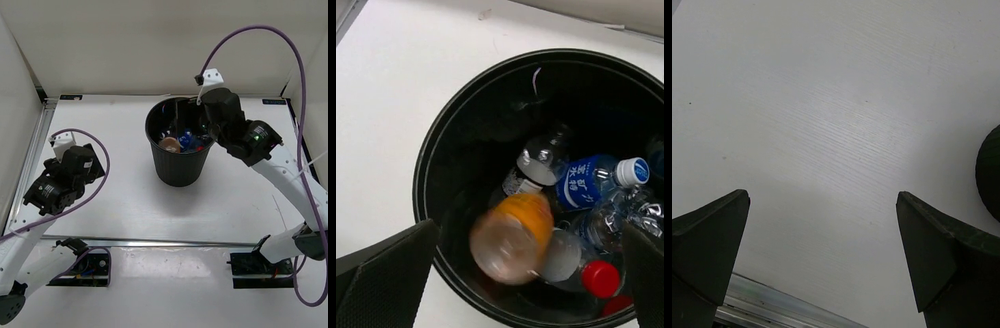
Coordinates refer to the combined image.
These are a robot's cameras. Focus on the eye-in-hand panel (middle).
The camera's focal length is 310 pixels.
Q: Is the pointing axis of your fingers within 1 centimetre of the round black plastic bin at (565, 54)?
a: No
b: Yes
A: a
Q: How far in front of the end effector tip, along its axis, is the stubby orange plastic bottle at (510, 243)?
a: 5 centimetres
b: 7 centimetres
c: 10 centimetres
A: b
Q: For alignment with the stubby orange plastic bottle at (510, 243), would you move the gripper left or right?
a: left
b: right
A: a
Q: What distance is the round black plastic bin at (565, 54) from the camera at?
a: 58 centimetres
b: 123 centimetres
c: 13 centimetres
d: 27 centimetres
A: d
